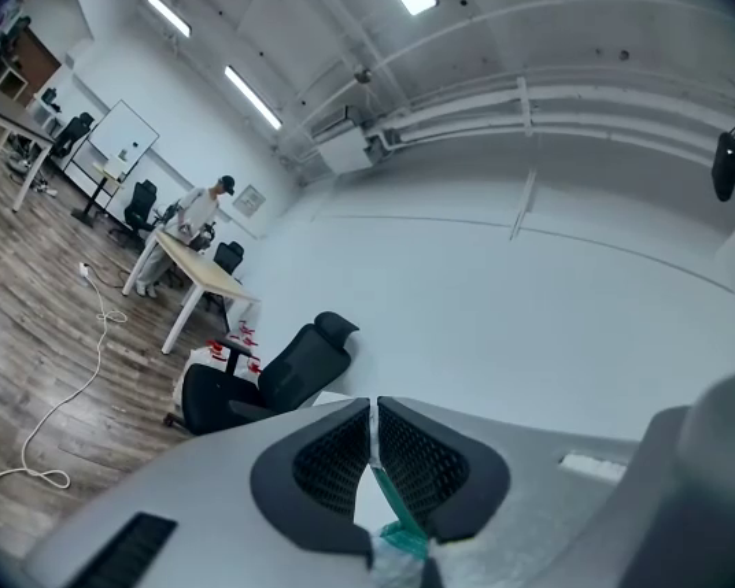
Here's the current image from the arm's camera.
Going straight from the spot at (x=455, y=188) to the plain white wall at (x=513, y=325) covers 1.29 meters.
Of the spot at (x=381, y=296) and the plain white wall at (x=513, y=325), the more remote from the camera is the spot at (x=381, y=296).
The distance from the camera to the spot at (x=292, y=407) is 0.99 meters.
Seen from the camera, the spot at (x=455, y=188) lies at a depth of 1.59 meters.
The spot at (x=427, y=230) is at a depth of 1.51 meters.
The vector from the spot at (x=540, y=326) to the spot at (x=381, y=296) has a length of 0.95 meters.
